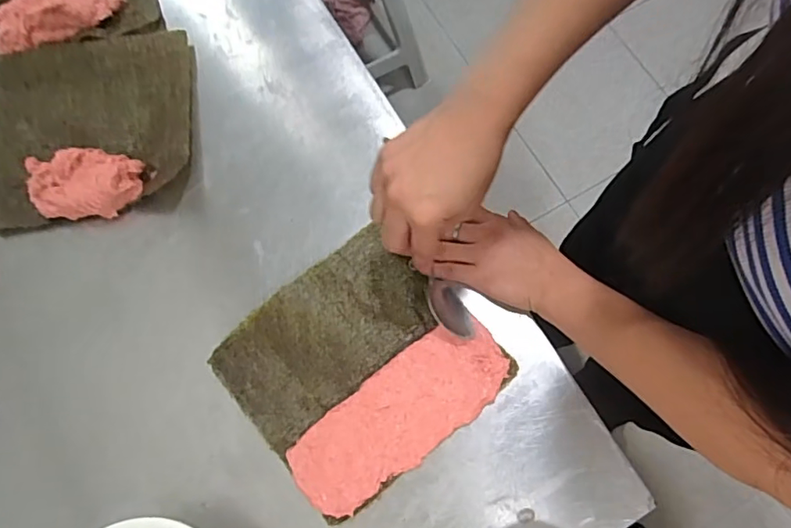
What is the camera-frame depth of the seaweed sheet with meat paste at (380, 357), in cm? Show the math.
Edge pixels: (265, 441), (461, 290)
Actual span parallel to the image plane ≈ 20.7 cm
Span in the image = √((461 − 265)² + (441 − 290)²) = 247 px
Focal length ≈ 540 px
Distance from the camera = focal length × actual span / span in the image = 540 × 20.7 / 247 = 45.3 cm
